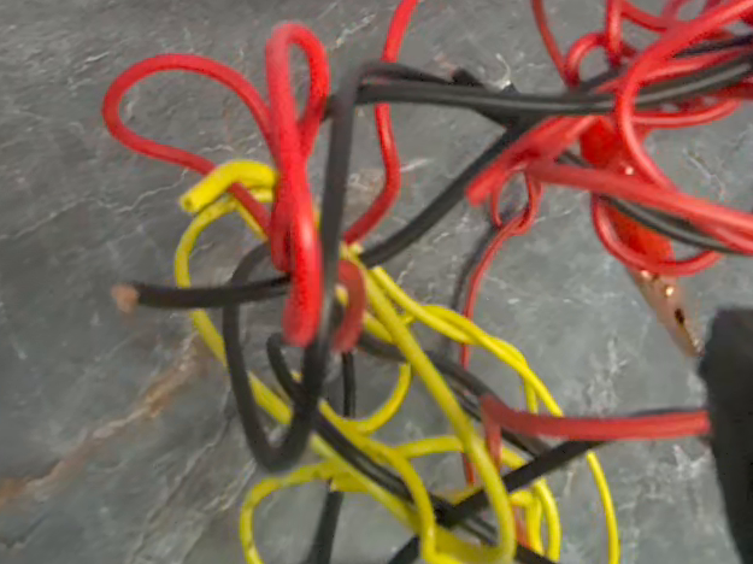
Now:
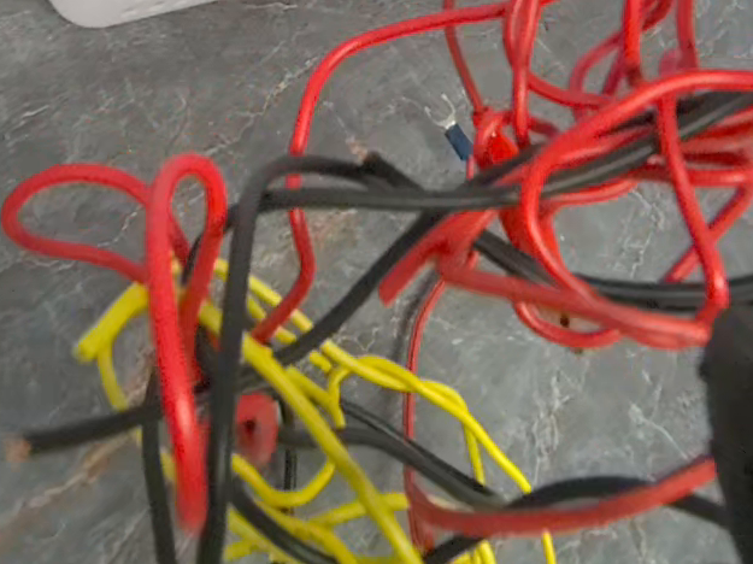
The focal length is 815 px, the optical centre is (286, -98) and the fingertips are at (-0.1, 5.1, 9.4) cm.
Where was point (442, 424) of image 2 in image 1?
[503, 376]
